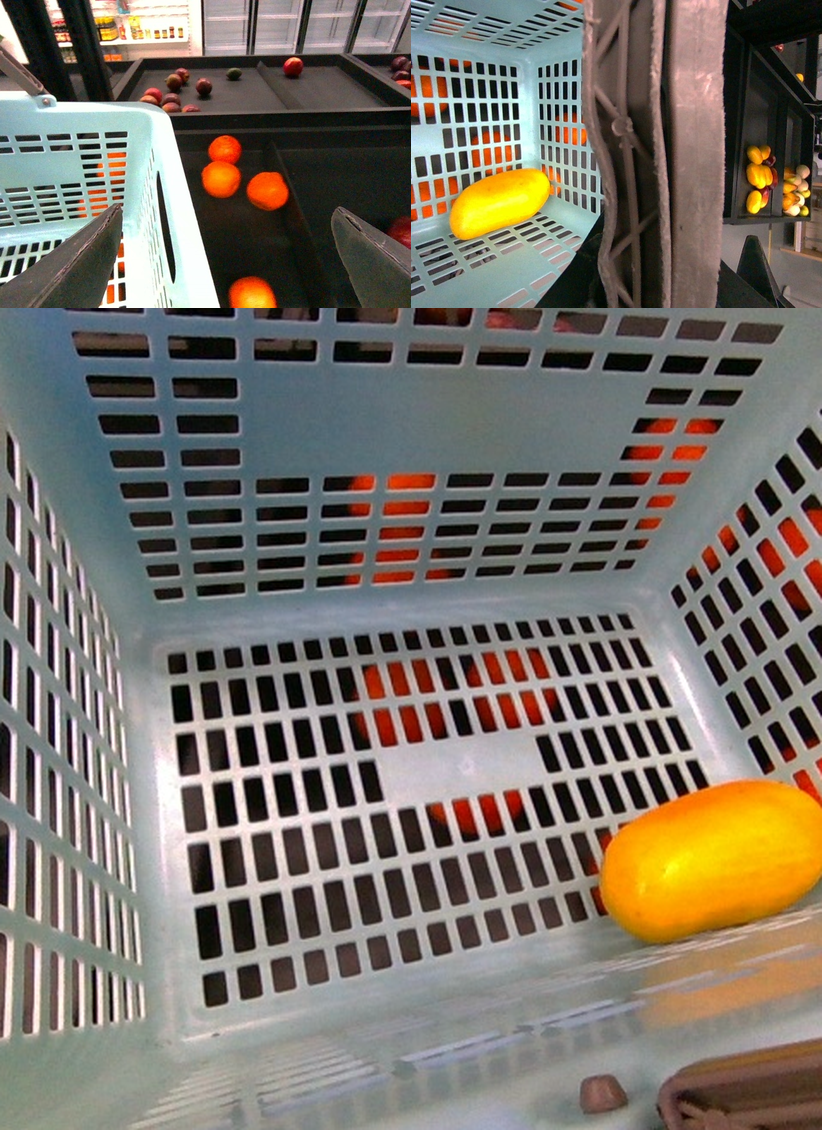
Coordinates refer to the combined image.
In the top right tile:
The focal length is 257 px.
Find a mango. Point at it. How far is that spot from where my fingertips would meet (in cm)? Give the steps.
Where the fingertips would meet: pixel (638, 211), depth ≈ 10.2 cm
Mango: pixel (500, 202), depth ≈ 27.7 cm
Ahead = object depth - fingertip depth = 27.7 - 10.2 = 17.5 cm
Right of the fingertips ≈ -13.5 cm
Down from the fingertips ≈ 2.8 cm
Straight-line distance = sqrt(ahead^2 + right^2 + down^2) = sqrt(17.5^2 + (-13.5)^2 + 2.8^2) = 22.3 cm
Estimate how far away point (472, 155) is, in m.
0.295
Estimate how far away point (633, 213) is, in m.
0.074
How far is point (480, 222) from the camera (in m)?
0.266
